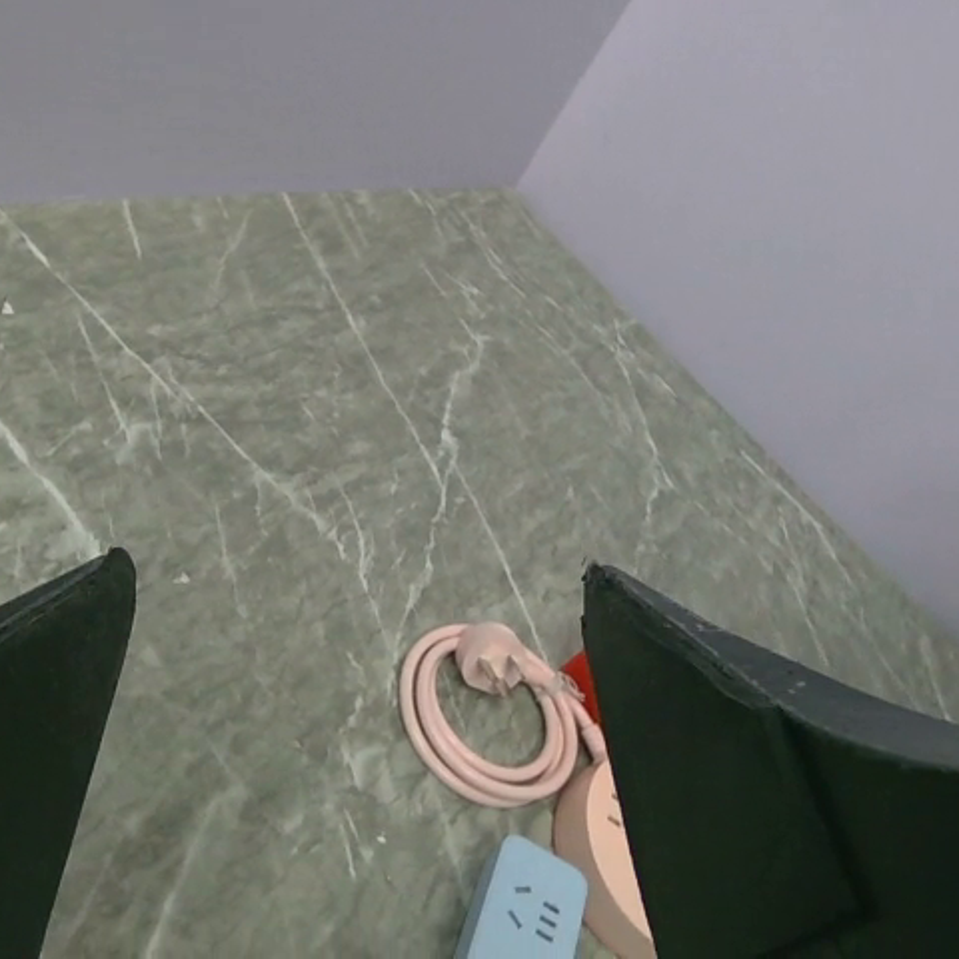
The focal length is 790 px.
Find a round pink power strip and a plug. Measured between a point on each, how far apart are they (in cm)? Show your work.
Round pink power strip: pixel (592, 840), depth ≈ 37.2 cm
Plug: pixel (530, 900), depth ≈ 34.0 cm
Difference in the image plane ≈ 3.7 cm
Depth difference = 37.2 - 34.0 = 3.2 cm
Total distance = √(difference in the image plane² + depth difference²) = √(3.7² + 3.2²) = 4.9 cm
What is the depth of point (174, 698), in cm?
35.5
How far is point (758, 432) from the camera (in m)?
0.791
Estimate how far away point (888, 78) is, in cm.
64.3
